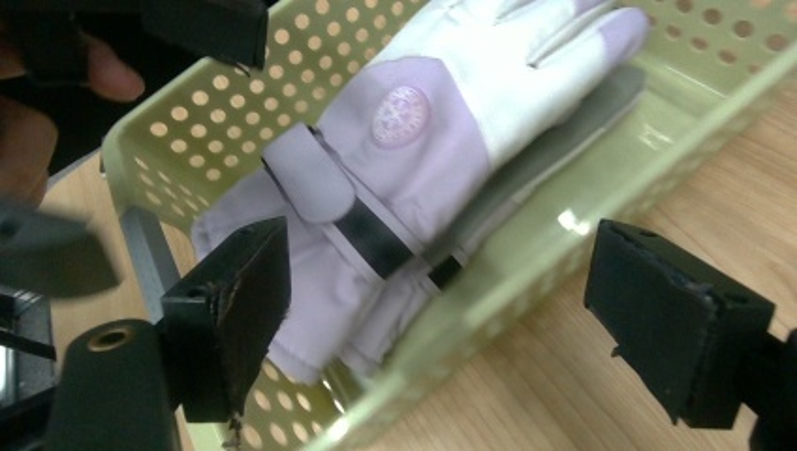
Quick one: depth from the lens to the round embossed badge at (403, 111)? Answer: 18.2 centimetres.
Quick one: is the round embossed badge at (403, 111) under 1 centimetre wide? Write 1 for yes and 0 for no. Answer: 0
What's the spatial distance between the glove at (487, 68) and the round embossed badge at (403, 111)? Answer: Approximately 4.2 centimetres.
